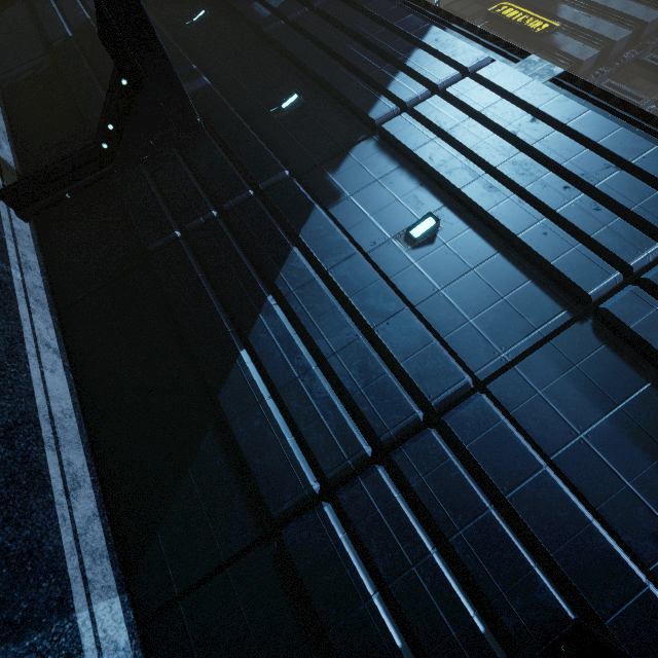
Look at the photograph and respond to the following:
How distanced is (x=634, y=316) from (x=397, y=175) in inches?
199

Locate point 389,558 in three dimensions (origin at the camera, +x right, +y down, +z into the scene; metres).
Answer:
(0.78, 2.98, 4.27)

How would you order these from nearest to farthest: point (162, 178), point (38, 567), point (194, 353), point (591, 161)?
point (38, 567), point (194, 353), point (591, 161), point (162, 178)

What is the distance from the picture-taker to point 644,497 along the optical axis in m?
4.34

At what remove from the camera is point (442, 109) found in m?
7.66

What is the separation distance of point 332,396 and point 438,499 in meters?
2.05

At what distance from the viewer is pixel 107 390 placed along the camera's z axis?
6.09 metres

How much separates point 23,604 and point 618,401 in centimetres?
786

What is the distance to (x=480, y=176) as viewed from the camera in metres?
6.68

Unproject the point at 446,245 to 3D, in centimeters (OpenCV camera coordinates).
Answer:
(228, -162, 636)

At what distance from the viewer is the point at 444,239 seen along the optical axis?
6.43 m

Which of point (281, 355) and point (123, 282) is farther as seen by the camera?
point (123, 282)

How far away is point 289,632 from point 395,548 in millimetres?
1746

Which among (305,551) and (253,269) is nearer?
(305,551)

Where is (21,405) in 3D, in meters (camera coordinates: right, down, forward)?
(-4.60, 1.14, 4.91)

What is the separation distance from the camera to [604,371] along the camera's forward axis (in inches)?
198

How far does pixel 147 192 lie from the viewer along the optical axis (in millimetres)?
7895

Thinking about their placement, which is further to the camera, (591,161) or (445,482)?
(591,161)

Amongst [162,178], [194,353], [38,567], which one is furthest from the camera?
[162,178]

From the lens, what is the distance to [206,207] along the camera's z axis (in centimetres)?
741

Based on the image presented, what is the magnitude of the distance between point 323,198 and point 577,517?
696cm

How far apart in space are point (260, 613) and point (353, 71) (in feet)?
38.7

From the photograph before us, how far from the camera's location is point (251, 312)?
611 cm
